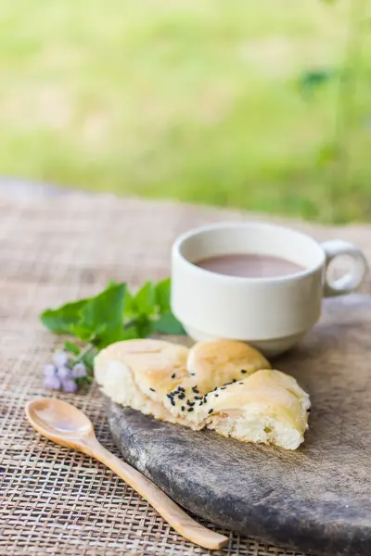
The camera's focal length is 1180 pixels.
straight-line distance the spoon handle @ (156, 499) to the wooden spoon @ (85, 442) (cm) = 5.8
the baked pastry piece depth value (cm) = 61.0
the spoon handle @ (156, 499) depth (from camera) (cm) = 56.4
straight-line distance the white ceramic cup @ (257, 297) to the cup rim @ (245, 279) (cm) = 1.2
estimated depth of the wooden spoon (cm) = 60.3
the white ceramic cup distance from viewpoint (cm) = 64.0
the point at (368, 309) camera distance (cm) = 75.1
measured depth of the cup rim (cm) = 63.8
